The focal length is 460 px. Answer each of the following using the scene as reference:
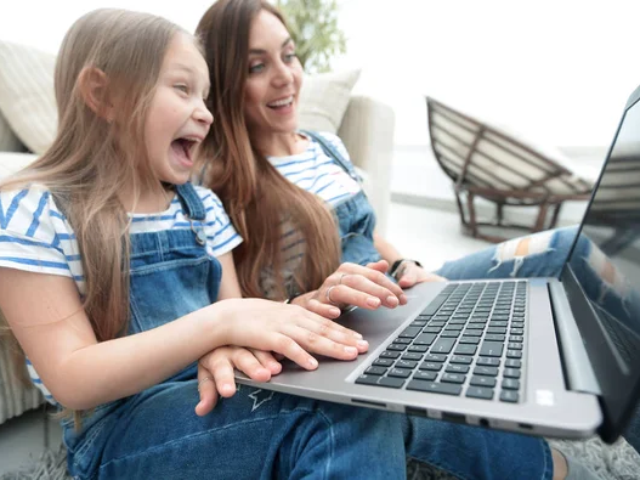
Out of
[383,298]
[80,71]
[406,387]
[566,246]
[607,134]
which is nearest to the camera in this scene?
[406,387]

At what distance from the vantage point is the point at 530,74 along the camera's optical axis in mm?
2629

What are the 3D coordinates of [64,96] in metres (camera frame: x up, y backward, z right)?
(0.18, -0.59, -0.32)

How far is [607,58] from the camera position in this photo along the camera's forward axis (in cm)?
230

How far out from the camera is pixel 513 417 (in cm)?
27

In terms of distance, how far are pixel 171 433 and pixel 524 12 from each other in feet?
9.59

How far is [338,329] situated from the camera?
43 centimetres

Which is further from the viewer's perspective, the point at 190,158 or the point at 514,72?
the point at 514,72

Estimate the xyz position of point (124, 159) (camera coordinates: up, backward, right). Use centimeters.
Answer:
(10, -59, -25)

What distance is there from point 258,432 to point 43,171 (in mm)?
387

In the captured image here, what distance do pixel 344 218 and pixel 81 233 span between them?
491mm

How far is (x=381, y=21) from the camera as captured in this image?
11.3 feet

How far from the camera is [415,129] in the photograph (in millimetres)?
3434

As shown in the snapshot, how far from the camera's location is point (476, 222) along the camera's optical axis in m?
2.49

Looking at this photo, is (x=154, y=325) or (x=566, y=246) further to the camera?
(x=566, y=246)

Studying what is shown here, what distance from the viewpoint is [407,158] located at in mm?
3547

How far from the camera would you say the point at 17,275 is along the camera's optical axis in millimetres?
453

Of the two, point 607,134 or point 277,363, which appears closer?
point 277,363

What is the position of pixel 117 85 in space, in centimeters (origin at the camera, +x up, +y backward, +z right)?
(19, -57, -25)

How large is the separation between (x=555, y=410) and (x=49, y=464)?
729mm

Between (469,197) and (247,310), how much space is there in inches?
83.2

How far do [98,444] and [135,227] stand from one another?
246mm

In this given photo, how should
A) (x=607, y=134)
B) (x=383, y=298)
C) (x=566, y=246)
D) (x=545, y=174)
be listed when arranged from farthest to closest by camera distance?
(x=607, y=134), (x=545, y=174), (x=566, y=246), (x=383, y=298)
